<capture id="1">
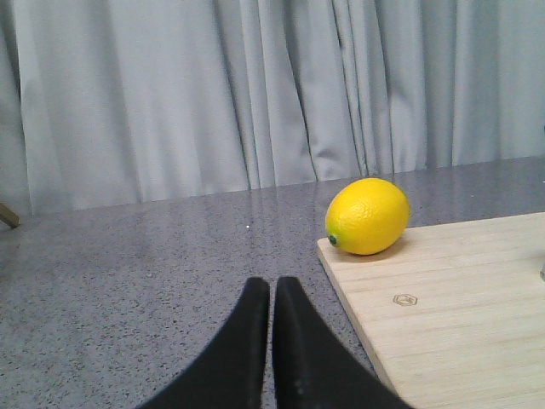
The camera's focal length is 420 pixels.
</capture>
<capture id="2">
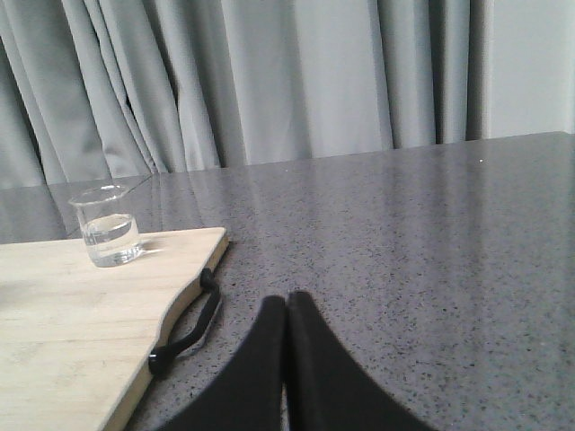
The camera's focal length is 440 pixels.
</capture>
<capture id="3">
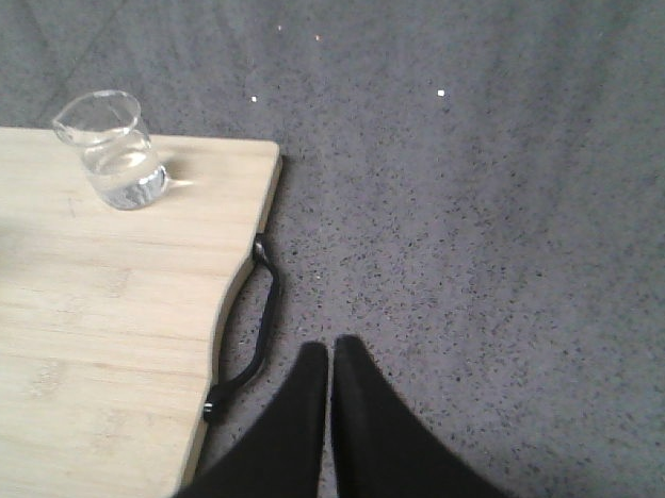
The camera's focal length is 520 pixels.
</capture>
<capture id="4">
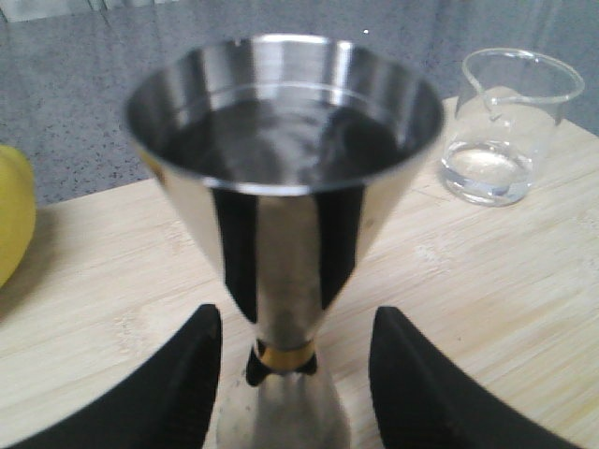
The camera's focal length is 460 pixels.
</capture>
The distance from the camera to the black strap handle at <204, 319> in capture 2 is 11 inches.
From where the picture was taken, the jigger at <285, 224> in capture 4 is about 2 inches away.
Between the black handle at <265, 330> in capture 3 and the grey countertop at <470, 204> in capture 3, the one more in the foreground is the black handle.
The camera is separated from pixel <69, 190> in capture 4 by 10 inches.
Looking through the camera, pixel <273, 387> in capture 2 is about 3 inches away.
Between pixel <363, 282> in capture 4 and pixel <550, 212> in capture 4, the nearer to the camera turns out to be pixel <363, 282> in capture 4.
